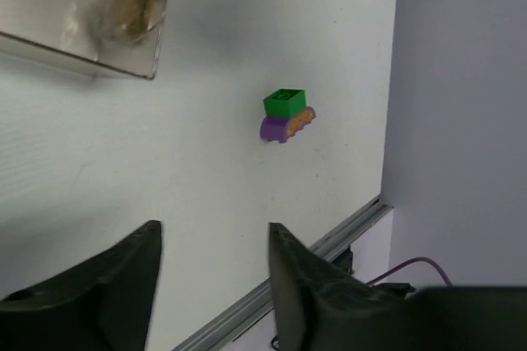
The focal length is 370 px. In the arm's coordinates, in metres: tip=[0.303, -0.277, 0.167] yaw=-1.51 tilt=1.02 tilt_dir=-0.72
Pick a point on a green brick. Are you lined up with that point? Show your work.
Green brick: pixel (285, 103)
Spot straight below the gripper: (52, 178)
Gap right in the picture: about 0.223 m
Gap up in the picture: about 0.049 m
Picture right, in the arm's axes = (cos(yaw), sin(yaw)) = (cos(-1.51), sin(-1.51)) = (0.061, -0.998)
Picture up, in the arm's axes = (-sin(yaw), cos(yaw)) = (0.998, 0.061)
Move = gap right * picture right + gap up * picture up = 0.223 * (0.061, -0.998) + 0.049 * (0.998, 0.061) = (0.063, -0.220) m
New position = tip + move = (0.303, -0.277) + (0.063, -0.220) = (0.366, -0.497) m
Length of the move = sqrt(0.063^2 + (-0.220)^2) = 0.229 m
Lined up (within 0.02 m)? 0.229 >= 0.02, so no
